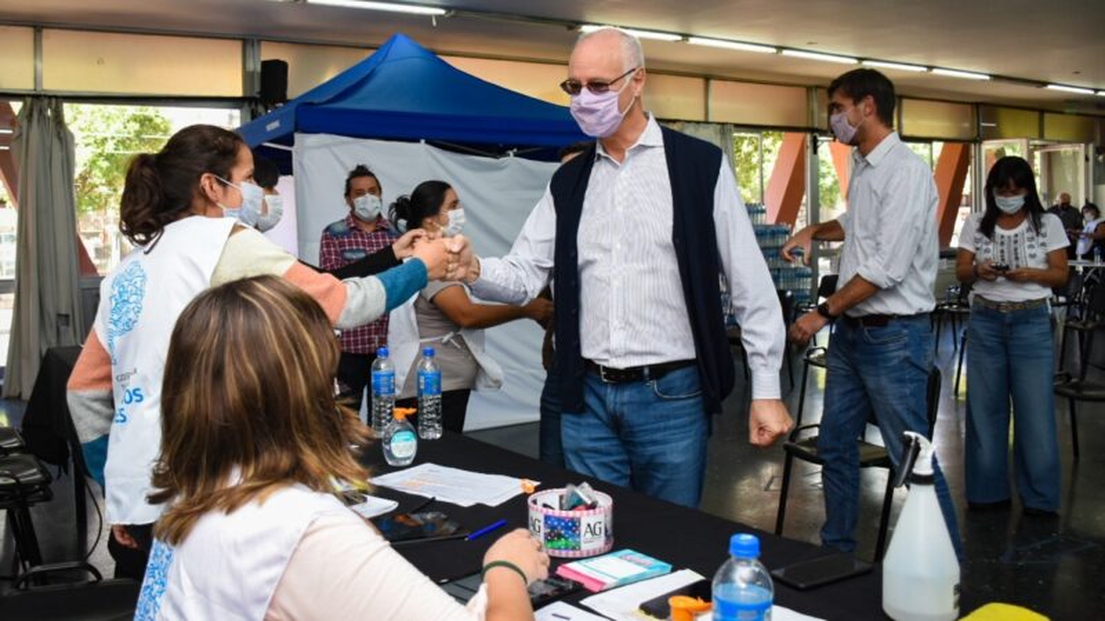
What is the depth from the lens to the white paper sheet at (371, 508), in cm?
204.9
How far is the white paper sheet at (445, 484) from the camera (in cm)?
219.9
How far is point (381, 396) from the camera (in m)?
2.945
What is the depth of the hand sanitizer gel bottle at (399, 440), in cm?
242.8
